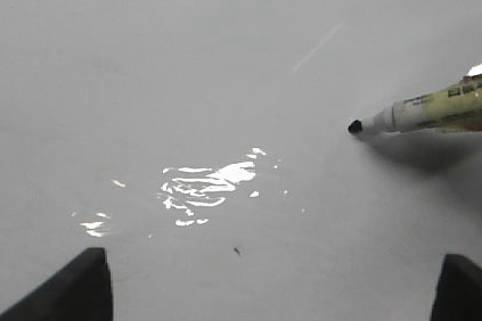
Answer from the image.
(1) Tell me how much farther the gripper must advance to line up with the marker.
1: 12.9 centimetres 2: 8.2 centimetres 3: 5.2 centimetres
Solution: 1
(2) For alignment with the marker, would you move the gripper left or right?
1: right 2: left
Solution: 1
